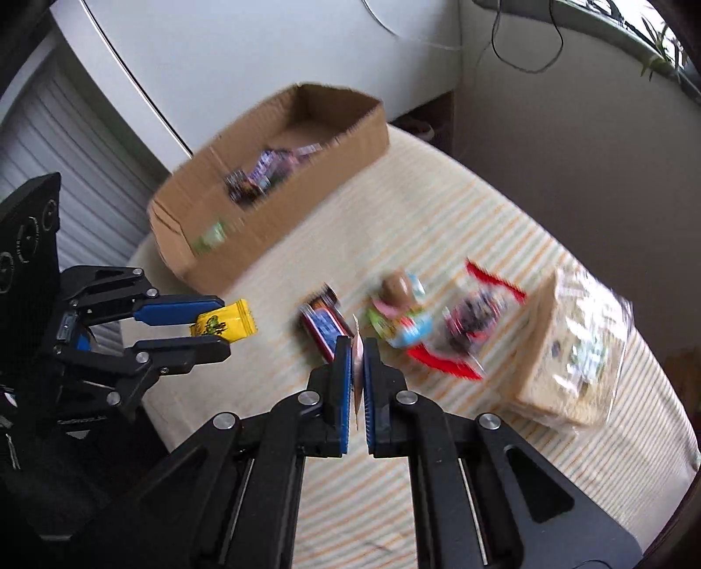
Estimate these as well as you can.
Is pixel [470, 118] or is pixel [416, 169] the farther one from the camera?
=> pixel [470, 118]
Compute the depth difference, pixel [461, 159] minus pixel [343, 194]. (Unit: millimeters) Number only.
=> 429
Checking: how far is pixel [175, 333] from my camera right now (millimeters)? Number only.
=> 252
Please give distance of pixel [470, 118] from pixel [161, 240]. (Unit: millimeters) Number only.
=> 698
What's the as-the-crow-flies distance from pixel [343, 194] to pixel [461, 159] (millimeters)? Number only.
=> 608
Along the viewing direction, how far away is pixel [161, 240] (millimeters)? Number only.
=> 241
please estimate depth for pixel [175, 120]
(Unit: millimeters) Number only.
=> 252
